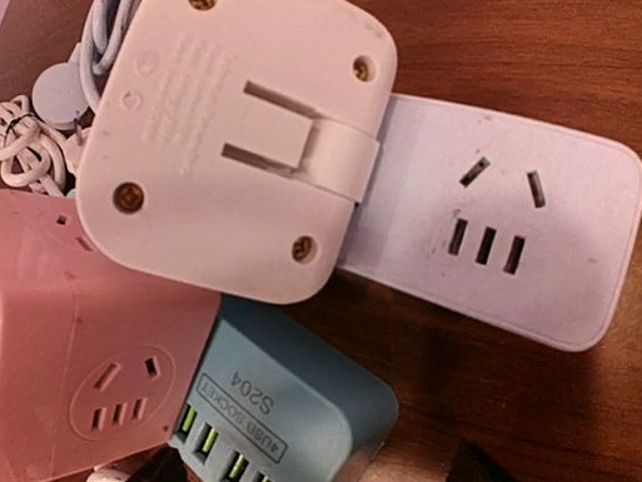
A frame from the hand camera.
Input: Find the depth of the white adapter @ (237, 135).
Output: 7.6 cm.
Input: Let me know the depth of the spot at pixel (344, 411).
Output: 9.2 cm, roughly.
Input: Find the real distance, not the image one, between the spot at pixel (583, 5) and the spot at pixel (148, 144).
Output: About 12.6 cm, straight-line.
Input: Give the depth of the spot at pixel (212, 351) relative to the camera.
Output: 11.1 cm, roughly.
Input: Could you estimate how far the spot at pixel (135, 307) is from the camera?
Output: That's 8.4 cm.
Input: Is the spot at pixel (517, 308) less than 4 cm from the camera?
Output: nope
